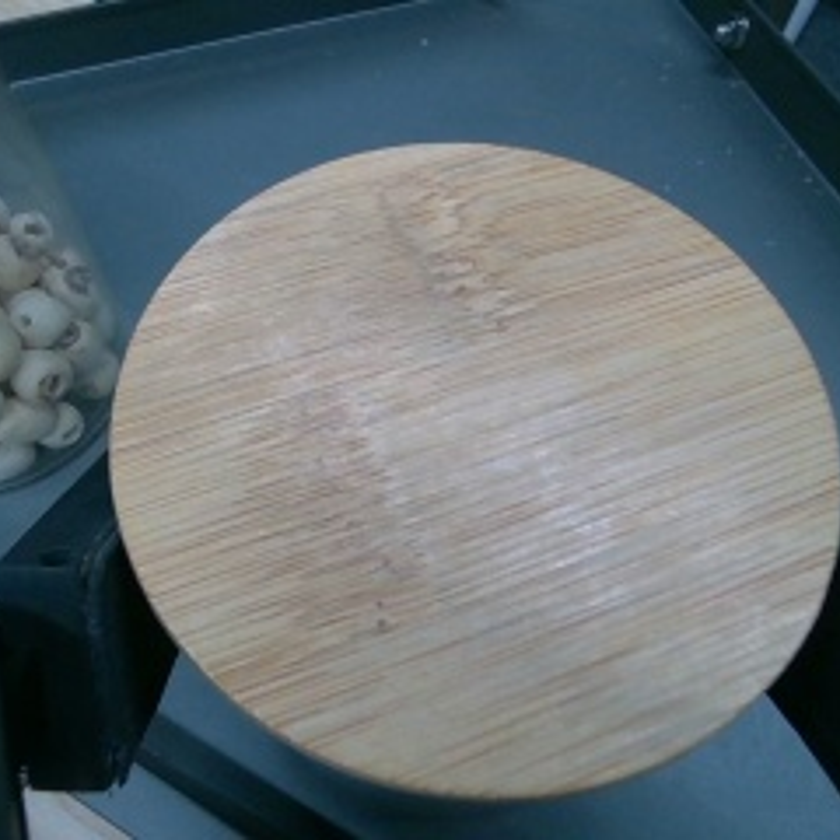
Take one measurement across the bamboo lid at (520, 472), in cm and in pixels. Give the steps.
Real size ≈ 5.7 cm
Endpoints: (113, 472), (838, 472)
Size in the image = 838 - 113 = 725 px
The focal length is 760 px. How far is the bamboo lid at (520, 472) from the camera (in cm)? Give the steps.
Depth = focal length · real size / size in the image = 760 · 5.7 / 725 = 6.0 cm
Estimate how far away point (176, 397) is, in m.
0.062
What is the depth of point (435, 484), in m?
0.059
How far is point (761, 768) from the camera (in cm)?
13.9
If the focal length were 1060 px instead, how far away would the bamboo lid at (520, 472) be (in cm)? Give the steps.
Depth = focal length · real size / size in the image = 1060 · 5.7 / 725 = 8.3 cm
